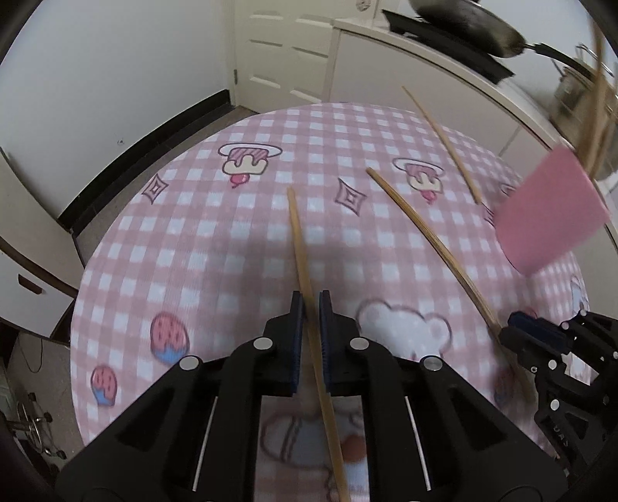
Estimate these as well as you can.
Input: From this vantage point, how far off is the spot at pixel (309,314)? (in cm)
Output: 12.5 centimetres from the camera.
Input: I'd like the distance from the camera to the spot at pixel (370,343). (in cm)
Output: That's 7.6 centimetres.
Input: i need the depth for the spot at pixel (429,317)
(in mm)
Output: Close to 130 millimetres.
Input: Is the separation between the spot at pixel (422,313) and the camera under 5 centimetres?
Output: no
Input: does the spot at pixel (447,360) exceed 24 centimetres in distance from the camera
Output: no
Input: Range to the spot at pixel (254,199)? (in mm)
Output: Looks like 160 millimetres.
